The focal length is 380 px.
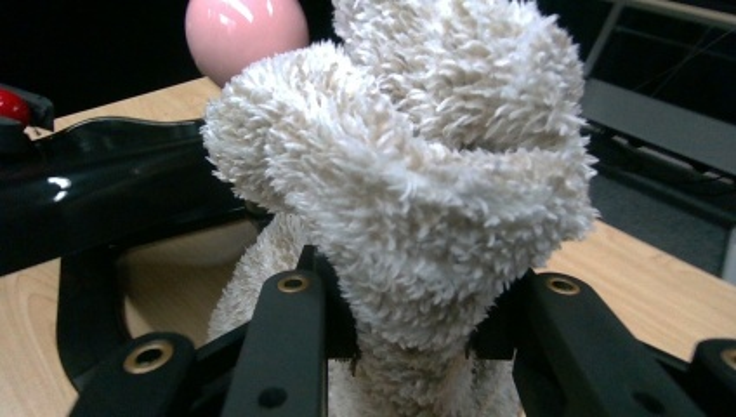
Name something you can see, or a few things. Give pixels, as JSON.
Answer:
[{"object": "fluffy white cloth", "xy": [408, 174]}]

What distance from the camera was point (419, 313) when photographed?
0.07 meters

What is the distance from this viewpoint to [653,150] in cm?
185.6

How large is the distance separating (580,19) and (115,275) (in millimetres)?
1628

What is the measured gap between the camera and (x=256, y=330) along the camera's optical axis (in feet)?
0.20

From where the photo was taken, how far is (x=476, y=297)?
0.225 ft

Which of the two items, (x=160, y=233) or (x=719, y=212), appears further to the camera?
(x=719, y=212)

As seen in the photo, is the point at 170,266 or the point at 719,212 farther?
the point at 719,212

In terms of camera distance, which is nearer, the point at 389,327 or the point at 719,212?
the point at 389,327

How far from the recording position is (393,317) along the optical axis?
0.07m

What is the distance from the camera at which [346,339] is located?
0.08 meters

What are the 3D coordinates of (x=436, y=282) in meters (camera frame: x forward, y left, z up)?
(0.065, -0.012, -0.013)

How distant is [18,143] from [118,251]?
0.424ft

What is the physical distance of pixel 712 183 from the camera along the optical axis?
1.70 meters

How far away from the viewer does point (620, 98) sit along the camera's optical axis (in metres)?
1.42

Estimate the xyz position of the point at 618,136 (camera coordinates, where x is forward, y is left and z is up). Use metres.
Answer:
(1.886, -1.266, 0.360)

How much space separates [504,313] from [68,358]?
12.48 inches

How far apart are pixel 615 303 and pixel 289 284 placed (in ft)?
1.31
